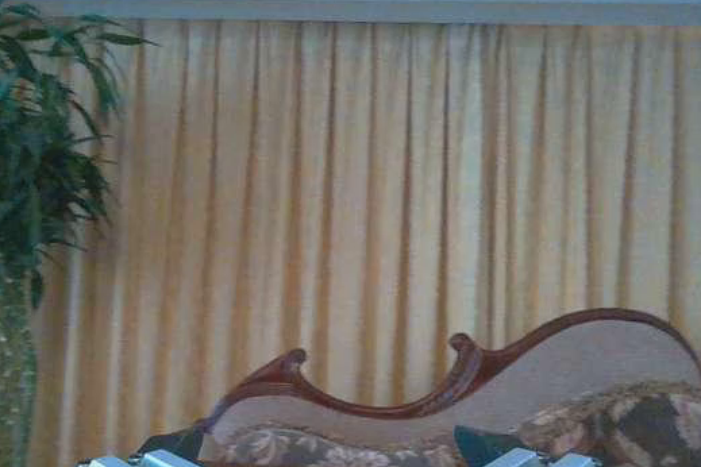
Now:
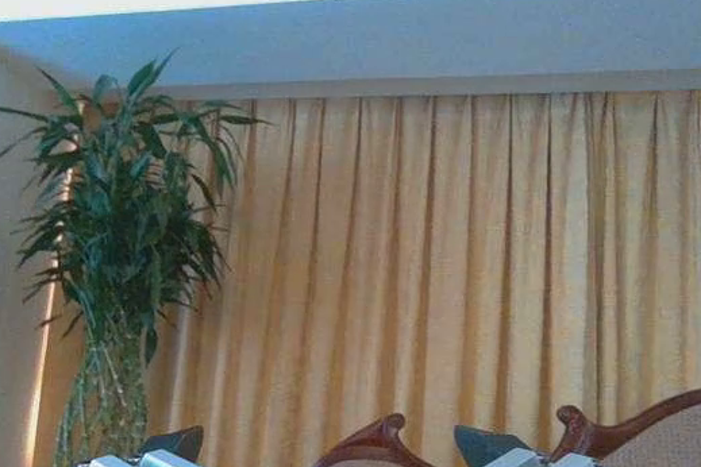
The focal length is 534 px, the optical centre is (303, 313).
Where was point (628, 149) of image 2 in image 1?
[520, 83]
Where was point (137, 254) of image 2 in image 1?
[10, 189]
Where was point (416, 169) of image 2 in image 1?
[316, 100]
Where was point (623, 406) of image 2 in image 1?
[510, 331]
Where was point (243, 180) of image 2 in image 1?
[132, 108]
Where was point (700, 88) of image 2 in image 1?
[584, 23]
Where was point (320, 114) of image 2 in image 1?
[215, 37]
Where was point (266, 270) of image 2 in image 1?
[163, 207]
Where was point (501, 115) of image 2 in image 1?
[401, 45]
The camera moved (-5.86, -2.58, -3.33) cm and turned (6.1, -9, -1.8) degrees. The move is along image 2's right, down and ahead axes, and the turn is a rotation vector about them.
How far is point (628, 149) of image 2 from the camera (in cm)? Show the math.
Same point in image 1: (520, 83)
Lens distortion: small
Corrected for the turn = (520, 83) rotated by (-6.1, 9, 1.8) degrees = (621, 141)
Disparity in y = 141 - 149 = -8 px, too small to triangulate
Depth by eye ≈ 229.9 cm
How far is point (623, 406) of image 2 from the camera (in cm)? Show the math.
Same point in image 1: (510, 331)
Lens distortion: small
Corrected for the turn = (510, 331) rotated by (-6.1, 9, 1.8) degrees = (615, 401)
Disparity in x = 615 - 623 = -8 px, too small to triangulate
Depth by eye ≈ 216.9 cm
